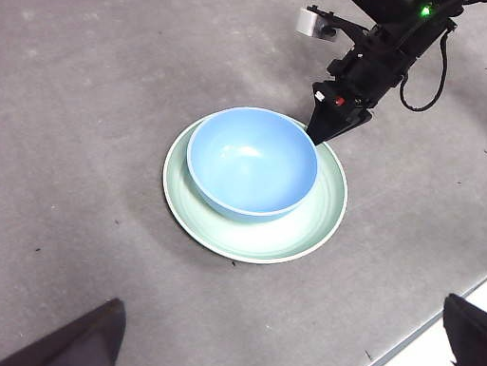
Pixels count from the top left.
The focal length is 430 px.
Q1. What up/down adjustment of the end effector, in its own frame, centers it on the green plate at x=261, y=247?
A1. 12.6 cm down

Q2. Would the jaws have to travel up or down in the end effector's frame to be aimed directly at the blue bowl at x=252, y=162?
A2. down

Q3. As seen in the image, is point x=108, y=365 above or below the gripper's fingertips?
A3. below

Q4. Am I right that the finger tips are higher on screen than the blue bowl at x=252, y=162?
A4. no

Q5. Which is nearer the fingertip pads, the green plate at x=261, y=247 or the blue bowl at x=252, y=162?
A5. green plate

